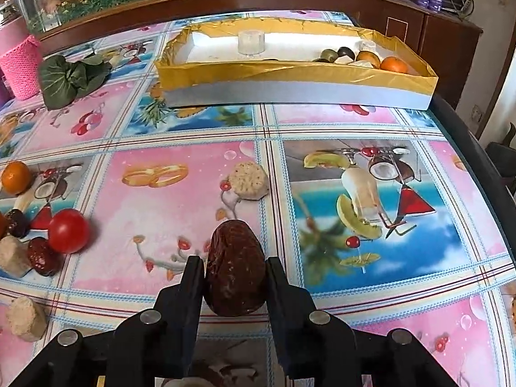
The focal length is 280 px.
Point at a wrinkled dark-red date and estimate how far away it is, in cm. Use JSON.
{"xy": [235, 268], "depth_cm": 10.6}
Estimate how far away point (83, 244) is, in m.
0.164
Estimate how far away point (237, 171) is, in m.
0.176
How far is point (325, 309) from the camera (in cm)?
13.3
